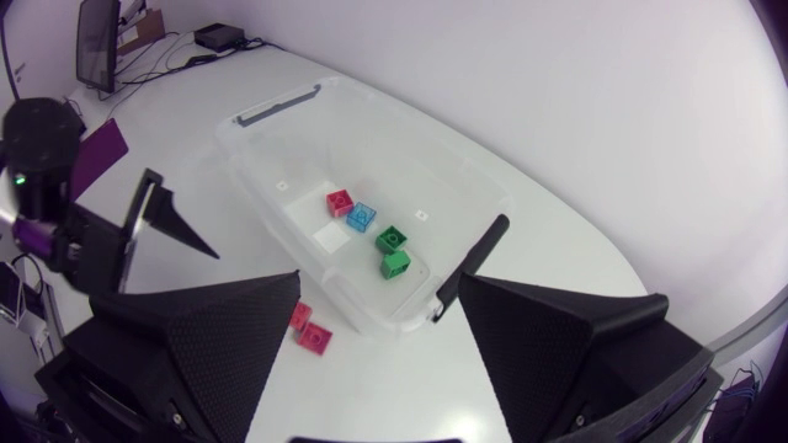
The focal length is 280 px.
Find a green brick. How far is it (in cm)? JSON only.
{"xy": [395, 263], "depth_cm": 35.1}
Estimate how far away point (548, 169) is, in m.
0.538
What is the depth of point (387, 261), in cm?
35.2
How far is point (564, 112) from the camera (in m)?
0.441
